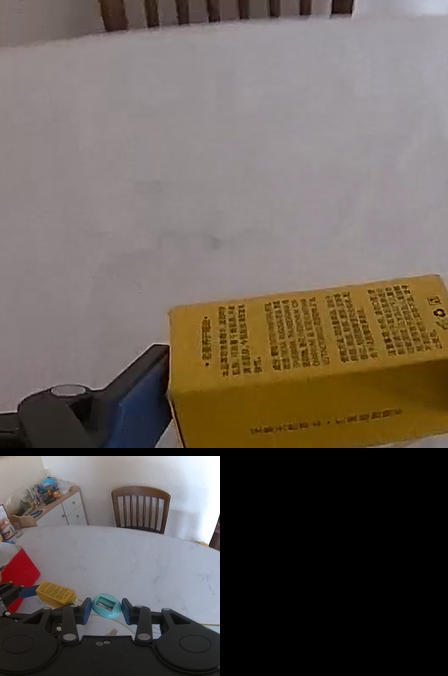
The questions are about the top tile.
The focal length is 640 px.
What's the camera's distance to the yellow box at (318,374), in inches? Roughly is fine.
5 in
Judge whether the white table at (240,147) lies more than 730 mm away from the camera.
nope
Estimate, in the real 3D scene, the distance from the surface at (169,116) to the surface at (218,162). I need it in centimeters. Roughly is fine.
5 cm
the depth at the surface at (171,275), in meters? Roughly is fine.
0.30 m
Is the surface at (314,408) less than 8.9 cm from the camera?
nope
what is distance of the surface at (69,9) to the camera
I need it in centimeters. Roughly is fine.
111 cm
